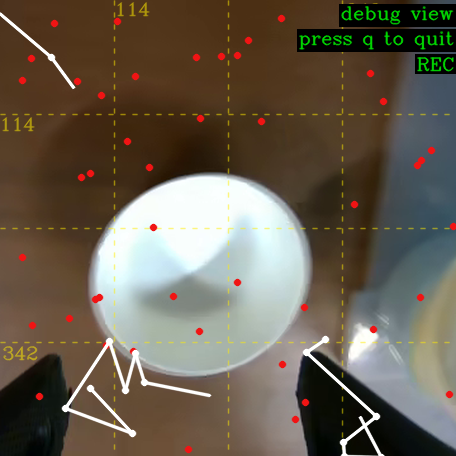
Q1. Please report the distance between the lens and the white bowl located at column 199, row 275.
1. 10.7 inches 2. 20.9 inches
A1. 1

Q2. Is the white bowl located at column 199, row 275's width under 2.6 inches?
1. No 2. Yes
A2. 1

